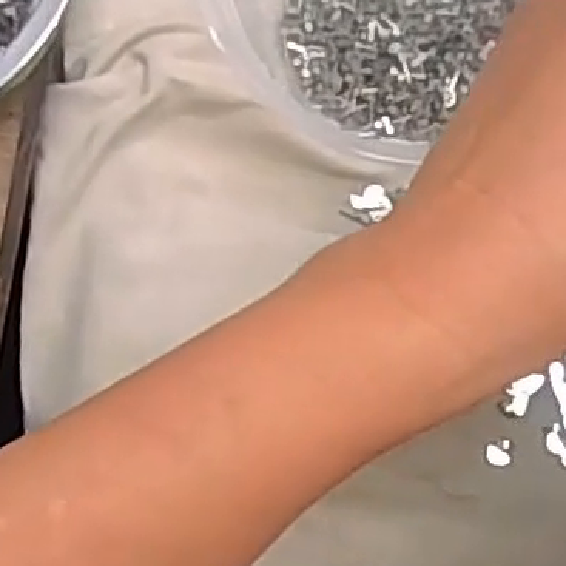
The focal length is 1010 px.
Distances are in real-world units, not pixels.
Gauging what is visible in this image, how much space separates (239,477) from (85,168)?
6.75 inches

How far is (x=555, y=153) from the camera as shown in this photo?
18.7 centimetres

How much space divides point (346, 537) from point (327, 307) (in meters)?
0.13

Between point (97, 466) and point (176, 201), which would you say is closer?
point (97, 466)

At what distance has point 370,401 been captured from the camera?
188 mm

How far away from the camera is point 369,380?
188mm

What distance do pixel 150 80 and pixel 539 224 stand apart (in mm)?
170

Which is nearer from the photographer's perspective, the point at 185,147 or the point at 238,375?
the point at 238,375

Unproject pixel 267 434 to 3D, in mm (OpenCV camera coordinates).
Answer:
(-3, 28, 186)

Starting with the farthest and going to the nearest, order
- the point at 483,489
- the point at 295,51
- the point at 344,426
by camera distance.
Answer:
1. the point at 295,51
2. the point at 483,489
3. the point at 344,426

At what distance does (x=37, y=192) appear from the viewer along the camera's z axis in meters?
0.33

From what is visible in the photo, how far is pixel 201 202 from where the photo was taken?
12.90 inches

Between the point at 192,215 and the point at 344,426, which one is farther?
the point at 192,215

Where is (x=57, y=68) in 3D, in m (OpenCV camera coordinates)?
(-0.075, -0.071, 0.336)

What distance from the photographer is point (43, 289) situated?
34.1 centimetres

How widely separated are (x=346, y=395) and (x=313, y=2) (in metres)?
0.19

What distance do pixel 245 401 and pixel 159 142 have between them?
16.1 cm

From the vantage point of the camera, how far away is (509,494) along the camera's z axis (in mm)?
302

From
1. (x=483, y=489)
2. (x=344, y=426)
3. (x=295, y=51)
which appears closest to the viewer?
(x=344, y=426)

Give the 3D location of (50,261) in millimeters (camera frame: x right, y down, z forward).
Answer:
(-79, -7, 339)

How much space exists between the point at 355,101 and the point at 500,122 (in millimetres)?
139

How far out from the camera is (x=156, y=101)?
322 mm

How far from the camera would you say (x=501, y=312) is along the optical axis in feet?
0.61
